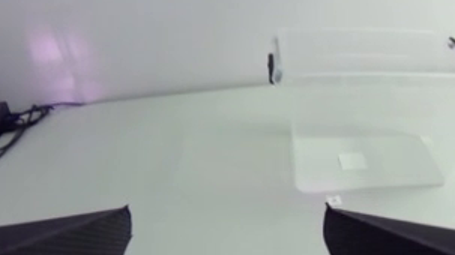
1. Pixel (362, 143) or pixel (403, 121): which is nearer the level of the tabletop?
Pixel (362, 143)
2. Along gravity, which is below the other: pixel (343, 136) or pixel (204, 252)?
Pixel (204, 252)
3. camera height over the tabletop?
Approximately 31.5 cm
